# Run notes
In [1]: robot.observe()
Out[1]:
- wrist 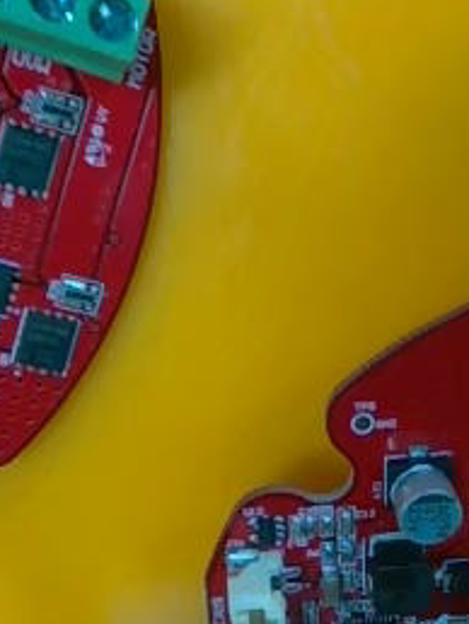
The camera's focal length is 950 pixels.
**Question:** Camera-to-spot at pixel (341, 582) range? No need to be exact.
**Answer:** 99 millimetres

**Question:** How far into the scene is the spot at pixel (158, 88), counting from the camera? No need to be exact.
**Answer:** 97 millimetres

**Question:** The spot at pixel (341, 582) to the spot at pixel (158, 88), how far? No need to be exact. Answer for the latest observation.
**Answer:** 54 millimetres

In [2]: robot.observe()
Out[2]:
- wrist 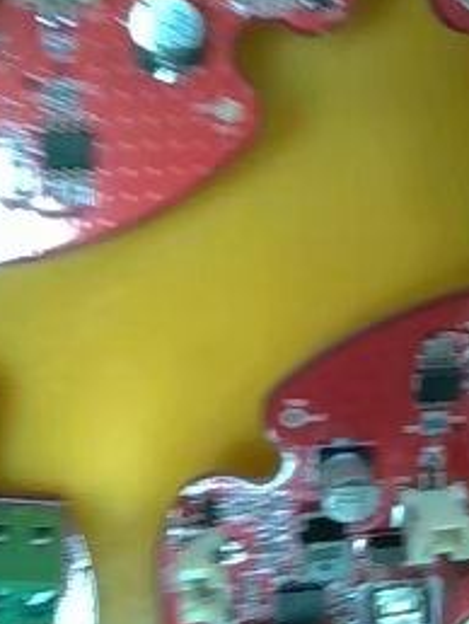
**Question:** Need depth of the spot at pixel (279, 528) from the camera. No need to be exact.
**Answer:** 114 millimetres

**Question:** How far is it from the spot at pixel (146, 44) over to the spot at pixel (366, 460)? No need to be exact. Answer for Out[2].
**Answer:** 53 millimetres

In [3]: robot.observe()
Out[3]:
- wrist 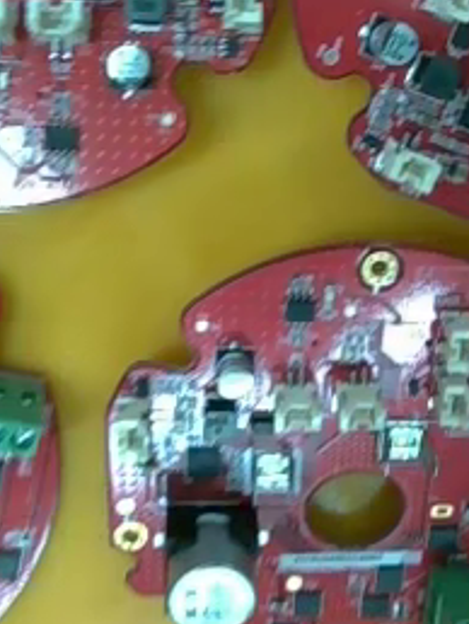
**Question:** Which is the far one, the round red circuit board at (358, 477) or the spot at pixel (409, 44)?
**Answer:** The round red circuit board at (358, 477)

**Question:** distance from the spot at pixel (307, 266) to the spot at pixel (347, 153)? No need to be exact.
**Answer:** 23 millimetres

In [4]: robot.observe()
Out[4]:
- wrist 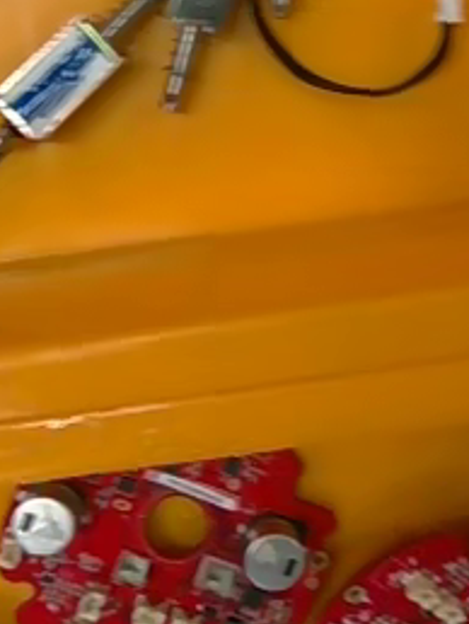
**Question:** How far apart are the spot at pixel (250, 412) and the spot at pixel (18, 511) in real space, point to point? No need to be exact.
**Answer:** 88 millimetres

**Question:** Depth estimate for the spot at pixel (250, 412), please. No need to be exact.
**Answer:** 203 millimetres

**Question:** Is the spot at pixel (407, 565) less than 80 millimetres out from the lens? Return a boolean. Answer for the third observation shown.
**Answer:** False

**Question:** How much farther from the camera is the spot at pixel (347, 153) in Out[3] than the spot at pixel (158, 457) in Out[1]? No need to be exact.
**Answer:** 57 millimetres

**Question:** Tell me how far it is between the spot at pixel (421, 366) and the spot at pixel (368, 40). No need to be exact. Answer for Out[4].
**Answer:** 92 millimetres

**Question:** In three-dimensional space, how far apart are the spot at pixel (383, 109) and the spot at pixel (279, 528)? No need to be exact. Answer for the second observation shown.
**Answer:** 51 millimetres

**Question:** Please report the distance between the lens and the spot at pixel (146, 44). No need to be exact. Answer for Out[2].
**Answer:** 90 millimetres

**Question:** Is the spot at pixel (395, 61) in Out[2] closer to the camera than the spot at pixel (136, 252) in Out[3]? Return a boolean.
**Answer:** True

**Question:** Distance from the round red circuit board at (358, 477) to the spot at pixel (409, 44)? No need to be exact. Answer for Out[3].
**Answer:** 83 millimetres

